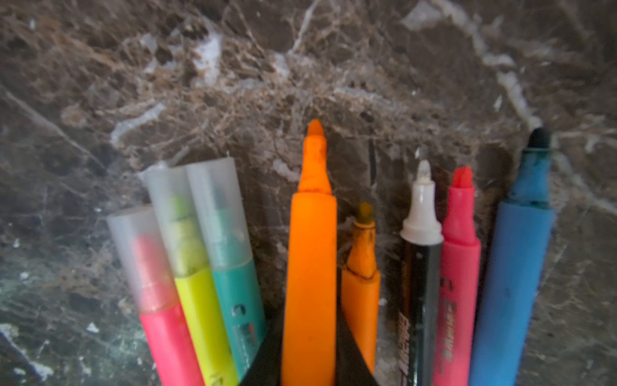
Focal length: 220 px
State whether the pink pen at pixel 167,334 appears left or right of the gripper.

left

